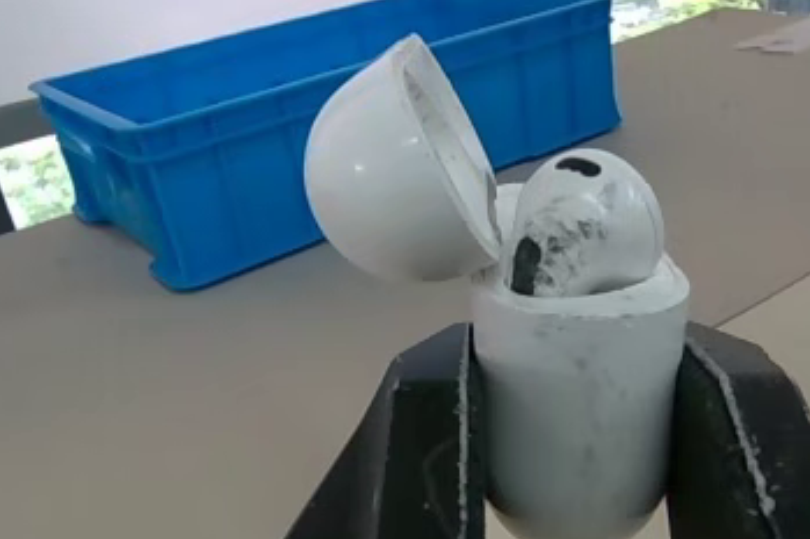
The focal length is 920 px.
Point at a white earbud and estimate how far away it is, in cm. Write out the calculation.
Position in the image: (586, 235)
Edges: (514, 223), (662, 223)
Size in the image = 662 - 514 = 148 px
True size ≈ 1.3 cm
Distance from the camera = focal length · true size / size in the image = 920 · 1.3 / 148 = 8.1 cm
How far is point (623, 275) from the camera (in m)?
0.080
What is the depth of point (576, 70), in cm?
56.0
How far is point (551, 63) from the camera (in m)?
0.547
